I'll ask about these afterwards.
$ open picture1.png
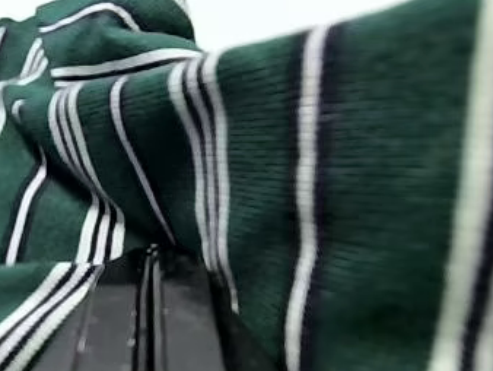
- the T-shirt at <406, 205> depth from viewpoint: 0.066 meters
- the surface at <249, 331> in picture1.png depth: 0.073 meters
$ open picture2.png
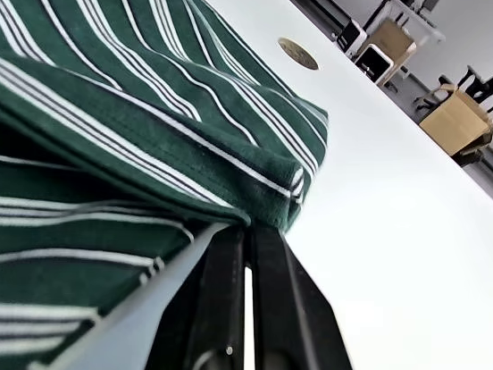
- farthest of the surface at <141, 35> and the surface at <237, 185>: the surface at <141, 35>
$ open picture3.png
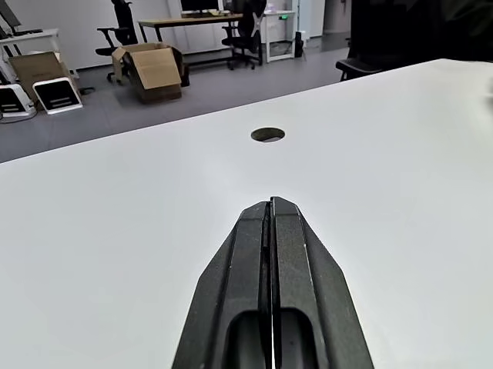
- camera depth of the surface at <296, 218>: 0.077 meters
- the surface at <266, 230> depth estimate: 0.077 meters
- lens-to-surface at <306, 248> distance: 0.067 meters
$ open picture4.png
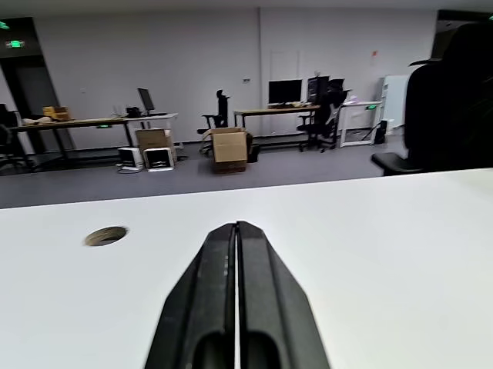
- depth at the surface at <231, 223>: 0.090 meters
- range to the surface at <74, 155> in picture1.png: 0.102 meters
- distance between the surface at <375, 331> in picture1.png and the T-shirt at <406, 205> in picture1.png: 0.019 meters
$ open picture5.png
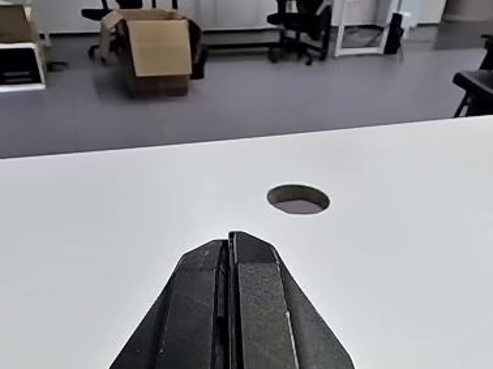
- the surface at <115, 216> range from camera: 0.323 meters
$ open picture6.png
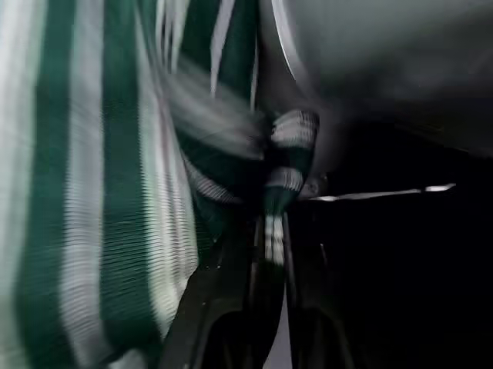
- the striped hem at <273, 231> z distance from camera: 0.082 meters
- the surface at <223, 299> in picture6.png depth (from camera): 0.057 meters
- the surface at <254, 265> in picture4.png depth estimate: 0.067 meters
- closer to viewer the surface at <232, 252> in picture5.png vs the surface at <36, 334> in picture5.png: the surface at <232, 252> in picture5.png
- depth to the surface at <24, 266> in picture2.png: 0.090 meters
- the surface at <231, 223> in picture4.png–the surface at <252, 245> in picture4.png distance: 0.018 meters
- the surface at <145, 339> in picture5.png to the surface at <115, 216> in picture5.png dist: 0.278 meters
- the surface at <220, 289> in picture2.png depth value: 0.064 meters
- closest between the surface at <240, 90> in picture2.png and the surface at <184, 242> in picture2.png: the surface at <184, 242> in picture2.png
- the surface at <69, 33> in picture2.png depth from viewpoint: 0.164 meters
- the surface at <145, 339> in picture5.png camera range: 0.061 meters
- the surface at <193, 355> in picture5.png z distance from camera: 0.058 meters
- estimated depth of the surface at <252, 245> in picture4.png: 0.075 meters
